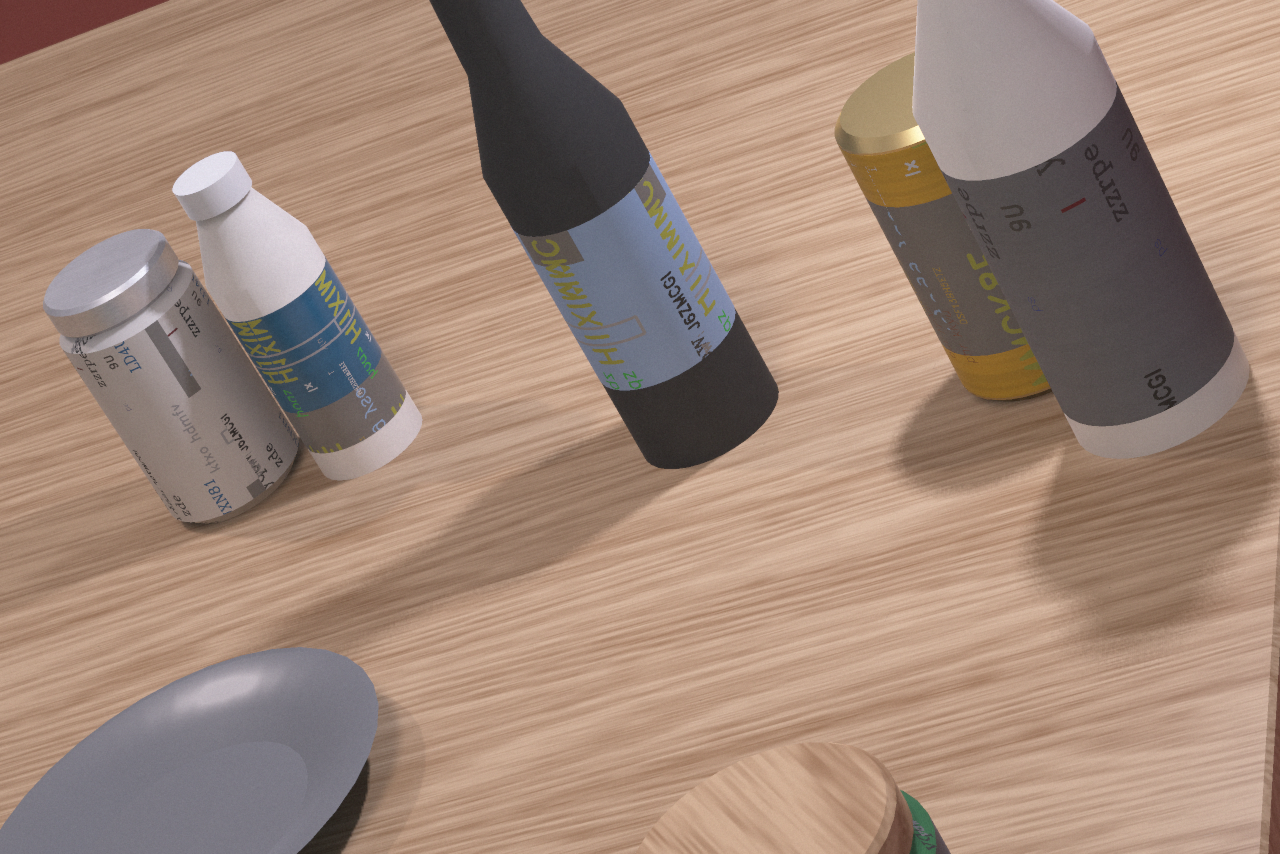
For this image, determine the depth of the point at [150, 611]. Answer in a sentence.
The estimated depth of the point at [150, 611] from the camera is 1.6m.
What distance separates the bottle seen at [297, 322] from the camera? Tell me briefly.
The depth of the bottle seen at [297, 322] is 1.6m.
How far back from the lens is the jar seen at [171, 377]? Tell me briefly.
The camera depth at the jar seen at [171, 377] is 1.6m.
Give the depth of the point at [1214, 809] relative to the camera. Answer in a sentence.
In camera coordinates, the point at [1214, 809] has a depth of 1.2m.
